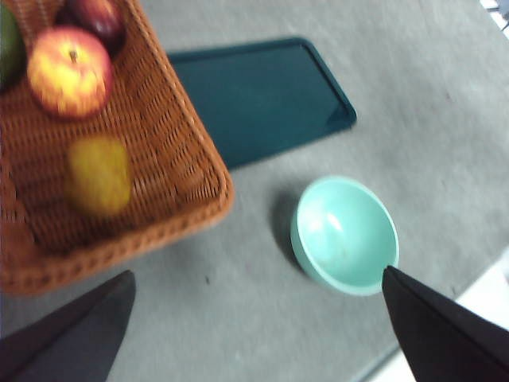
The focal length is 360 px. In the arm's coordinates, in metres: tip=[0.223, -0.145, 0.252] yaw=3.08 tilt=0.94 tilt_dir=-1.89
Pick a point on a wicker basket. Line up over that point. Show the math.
Wicker basket: at (159, 199)
Going straight down, the gripper lands at: (171, 357)
Gap right in the image ≈ -0.032 m
Gap up in the image ≈ 0.139 m
Image right, in the arm's axes = (cos(yaw), sin(yaw)) = (cos(3.08), sin(3.08)) = (-0.998, 0.062)
Image up, in the arm's axes = (-sin(yaw), cos(yaw)) = (-0.062, -0.998)
Move = gap right * image right + gap up * image up = -0.032 * (-0.998, 0.062) + 0.139 * (-0.062, -0.998) = (0.023, -0.141) m
Goal = tip + move = (0.223, -0.145) + (0.023, -0.141) = (0.246, -0.286) m
Length of the move = sqrt(0.023^2 + (-0.141)^2) = 0.143 m
Lined up before moving (within 0.02 m)? 0.143 >= 0.02, so no
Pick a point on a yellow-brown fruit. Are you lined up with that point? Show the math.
Yellow-brown fruit: at (98, 175)
Going straight down, the gripper lands at: (171, 357)
Gap right in the image ≈ -0.083 m
Gap up in the image ≈ 0.124 m
Image right, in the arm's axes = (cos(yaw), sin(yaw)) = (cos(3.08), sin(3.08)) = (-0.998, 0.062)
Image up, in the arm's axes = (-sin(yaw), cos(yaw)) = (-0.062, -0.998)
Move = gap right * image right + gap up * image up = -0.083 * (-0.998, 0.062) + 0.124 * (-0.062, -0.998) = (0.075, -0.129) m
Goal = tip + move = (0.223, -0.145) + (0.075, -0.129) = (0.298, -0.274) m
Length of the move = sqrt(0.075^2 + (-0.129)^2) = 0.149 m
Lined up (within 0.02 m)? 0.149 >= 0.02, so no
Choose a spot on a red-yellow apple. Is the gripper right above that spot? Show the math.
Red-yellow apple: at (67, 70)
Going straight down, the gripper lands at: (171, 357)
Gap right in the image ≈ -0.122 m
Gap up in the image ≈ 0.202 m
Image right, in the arm's axes = (cos(yaw), sin(yaw)) = (cos(3.08), sin(3.08)) = (-0.998, 0.062)
Image up, in the arm's axes = (-sin(yaw), cos(yaw)) = (-0.062, -0.998)
Move = gap right * image right + gap up * image up = -0.122 * (-0.998, 0.062) + 0.202 * (-0.062, -0.998) = (0.109, -0.209) m
Goal = tip + move = (0.223, -0.145) + (0.109, -0.209) = (0.332, -0.354) m
Length of the move = sqrt(0.109^2 + (-0.209)^2) = 0.236 m
Lined up (within 0.02 m)? 0.236 >= 0.02, so no
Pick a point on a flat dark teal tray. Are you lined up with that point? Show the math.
Flat dark teal tray: at (258, 95)
Going straight down, the gripper lands at: (171, 357)
Gap right in the image ≈ 0.070 m
Gap up in the image ≈ 0.312 m
Image right, in the arm's axes = (cos(yaw), sin(yaw)) = (cos(3.08), sin(3.08)) = (-0.998, 0.062)
Image up, in the arm's axes = (-sin(yaw), cos(yaw)) = (-0.062, -0.998)
Move = gap right * image right + gap up * image up = 0.070 * (-0.998, 0.062) + 0.312 * (-0.062, -0.998) = (-0.089, -0.307) m
Goal = tip + move = (0.223, -0.145) + (-0.089, -0.307) = (0.134, -0.452) m
Length of the move = sqrt((-0.089)^2 + (-0.307)^2) = 0.320 m
Lined up (within 0.02 m)? 0.320 >= 0.02, so no
